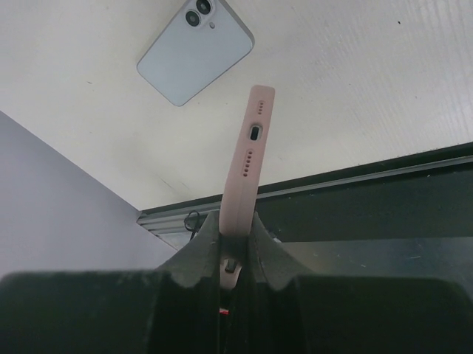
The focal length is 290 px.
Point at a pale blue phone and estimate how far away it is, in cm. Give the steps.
Location: (194, 51)
Opposite edges: (170, 22), (216, 78)
Apparent span = sqrt((216 - 170)**2 + (78 - 22)**2) = 72 px
Physical span ~ 7.0 cm
Depth = focal length * physical span / apparent span = 290 * 7.0 / 72 = 28.2 cm
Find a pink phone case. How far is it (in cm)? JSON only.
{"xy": [247, 155], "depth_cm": 11.2}
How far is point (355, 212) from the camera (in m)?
0.425
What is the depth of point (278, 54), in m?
0.275
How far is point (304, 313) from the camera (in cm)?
3.1
